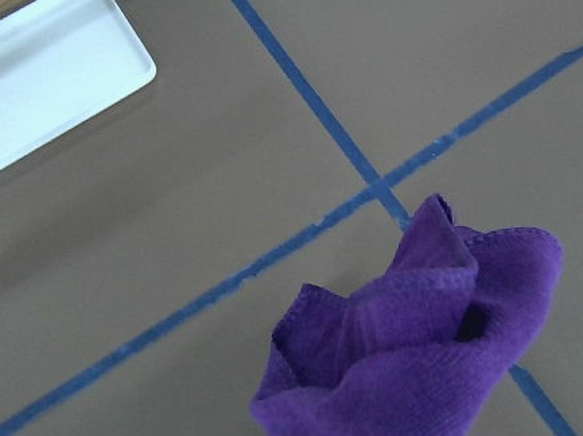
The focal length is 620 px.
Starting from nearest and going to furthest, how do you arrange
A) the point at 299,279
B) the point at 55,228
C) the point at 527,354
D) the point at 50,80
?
the point at 527,354 < the point at 299,279 < the point at 55,228 < the point at 50,80

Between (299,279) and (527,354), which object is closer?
(527,354)

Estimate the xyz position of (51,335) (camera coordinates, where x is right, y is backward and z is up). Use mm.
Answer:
(-147, -400, -72)

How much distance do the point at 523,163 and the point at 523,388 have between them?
140 millimetres

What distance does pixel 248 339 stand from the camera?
0.382m

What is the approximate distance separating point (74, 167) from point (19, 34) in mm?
125

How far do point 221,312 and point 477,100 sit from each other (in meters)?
0.219

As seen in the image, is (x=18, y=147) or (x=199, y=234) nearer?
(x=199, y=234)

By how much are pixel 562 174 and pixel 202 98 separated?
248mm

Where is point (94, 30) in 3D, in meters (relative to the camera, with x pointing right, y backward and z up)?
(-0.146, -0.471, 0.140)

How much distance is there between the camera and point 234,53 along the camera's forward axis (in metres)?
0.449

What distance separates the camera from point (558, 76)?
0.408 meters

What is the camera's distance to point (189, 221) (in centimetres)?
41.2

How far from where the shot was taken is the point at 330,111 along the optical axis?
1.391ft

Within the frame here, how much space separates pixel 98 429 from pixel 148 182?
15.5 centimetres

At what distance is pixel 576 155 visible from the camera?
1.275ft

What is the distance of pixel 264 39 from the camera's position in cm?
45.0

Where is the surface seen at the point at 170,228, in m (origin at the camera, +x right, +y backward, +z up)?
(-0.078, -0.412, -0.006)

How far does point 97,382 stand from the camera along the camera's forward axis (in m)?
0.387

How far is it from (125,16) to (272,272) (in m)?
0.230

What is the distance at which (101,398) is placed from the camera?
383mm

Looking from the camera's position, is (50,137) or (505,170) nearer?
(505,170)

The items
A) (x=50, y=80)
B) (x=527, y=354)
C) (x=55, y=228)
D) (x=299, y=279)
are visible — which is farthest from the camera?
(x=50, y=80)
